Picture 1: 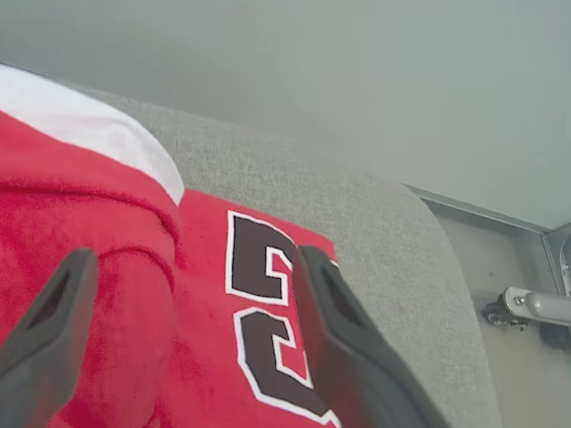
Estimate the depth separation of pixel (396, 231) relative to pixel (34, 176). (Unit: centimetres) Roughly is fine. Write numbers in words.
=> nineteen centimetres
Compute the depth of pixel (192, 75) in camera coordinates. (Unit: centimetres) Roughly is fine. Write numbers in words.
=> fifty-six centimetres
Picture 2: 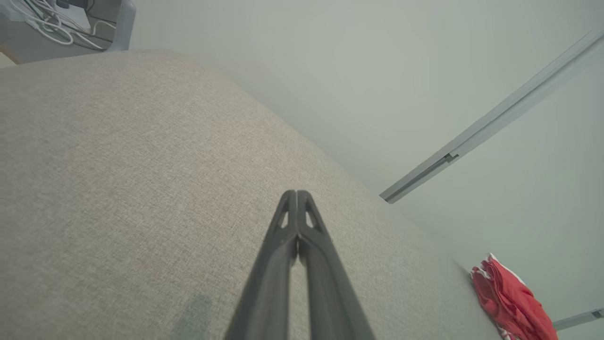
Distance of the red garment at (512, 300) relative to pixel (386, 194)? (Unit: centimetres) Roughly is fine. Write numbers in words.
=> forty-five centimetres
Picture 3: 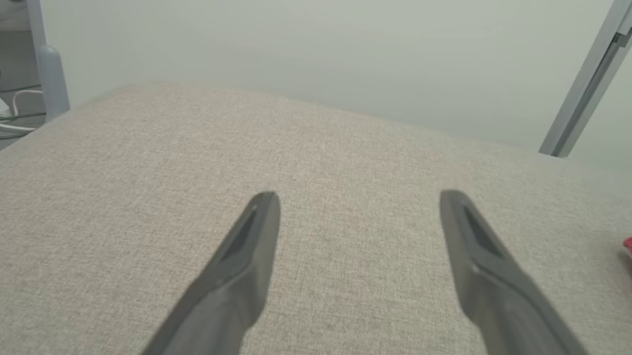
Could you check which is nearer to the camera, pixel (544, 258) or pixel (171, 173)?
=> pixel (544, 258)
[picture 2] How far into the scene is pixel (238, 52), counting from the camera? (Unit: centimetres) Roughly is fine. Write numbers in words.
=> sixty-four centimetres
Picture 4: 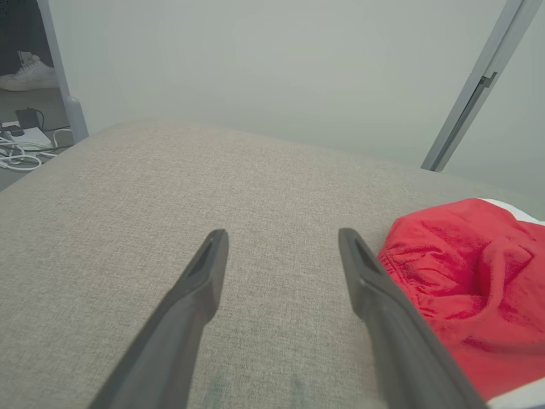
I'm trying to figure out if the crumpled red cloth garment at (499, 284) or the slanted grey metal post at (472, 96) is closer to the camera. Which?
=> the crumpled red cloth garment
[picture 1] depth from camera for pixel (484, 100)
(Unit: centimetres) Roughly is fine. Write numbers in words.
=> sixty-three centimetres
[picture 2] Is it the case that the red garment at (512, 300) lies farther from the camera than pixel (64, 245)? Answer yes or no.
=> yes
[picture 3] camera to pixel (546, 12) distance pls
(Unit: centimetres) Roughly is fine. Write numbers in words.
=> sixty-two centimetres
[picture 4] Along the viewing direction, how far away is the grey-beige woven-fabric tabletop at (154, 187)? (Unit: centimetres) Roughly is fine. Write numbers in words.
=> thirty centimetres
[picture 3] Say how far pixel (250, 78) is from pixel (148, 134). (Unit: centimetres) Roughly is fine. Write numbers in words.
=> forty-three centimetres
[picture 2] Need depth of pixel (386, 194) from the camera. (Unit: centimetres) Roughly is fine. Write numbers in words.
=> eighty-one centimetres
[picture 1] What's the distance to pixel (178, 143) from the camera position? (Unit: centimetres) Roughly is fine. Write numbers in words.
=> twenty-six centimetres
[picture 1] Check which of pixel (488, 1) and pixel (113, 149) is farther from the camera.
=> pixel (488, 1)
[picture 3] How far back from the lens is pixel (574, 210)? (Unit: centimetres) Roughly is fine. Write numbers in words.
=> thirty-four centimetres
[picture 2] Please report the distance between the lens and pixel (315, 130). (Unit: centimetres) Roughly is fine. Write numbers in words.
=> seventy-two centimetres
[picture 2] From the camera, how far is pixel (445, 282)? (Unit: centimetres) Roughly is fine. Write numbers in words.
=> thirty-eight centimetres
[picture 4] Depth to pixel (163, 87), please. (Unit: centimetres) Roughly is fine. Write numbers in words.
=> seventy-one centimetres
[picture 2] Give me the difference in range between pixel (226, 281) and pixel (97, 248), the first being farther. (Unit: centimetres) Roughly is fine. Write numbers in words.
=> three centimetres
